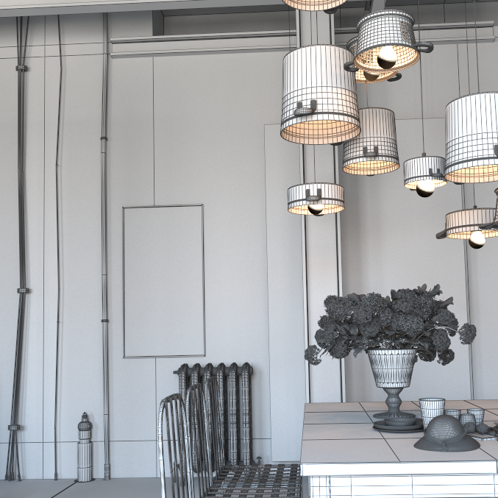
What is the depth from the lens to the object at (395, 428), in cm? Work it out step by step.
Opposite edges: (372, 427), (423, 429)
Physical size parallel to the image plane ≈ 21.2 cm
Size in pixels = √((423 - 372)² + (429 - 427)²) = 51 px
Focal length ≈ 650 px
Depth = focal length × physical size / size in pixels = 650 × 21.2 / 51 = 270.2 cm
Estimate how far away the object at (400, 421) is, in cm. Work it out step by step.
Opposite edges: (384, 421), (420, 420)
Physical size parallel to the image plane ≈ 15.4 cm
Size in pixels = √((420 - 384)² + (421 - 420)²) = 36 px
Depth = focal length × physical size / size in pixels = 650 × 15.4 / 36 = 278.1 cm
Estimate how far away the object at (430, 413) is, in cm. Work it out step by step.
Opposite edges: (426, 397), (425, 429)
Physical size parallel to the image plane ≈ 12.4 cm
Size in pixels = √((426 - 425)² + (429 - 397)²) = 32 px
Depth = focal length × physical size / size in pixels = 650 × 12.4 / 32 = 251.9 cm
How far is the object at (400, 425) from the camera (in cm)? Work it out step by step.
Opposite edges: (372, 426), (422, 424)
Physical size parallel to the image plane ≈ 20.9 cm
Size in pixels = √((422 - 372)² + (426 - 424)²) = 50 px
Depth = focal length × physical size / size in pixels = 650 × 20.9 / 50 = 271.7 cm
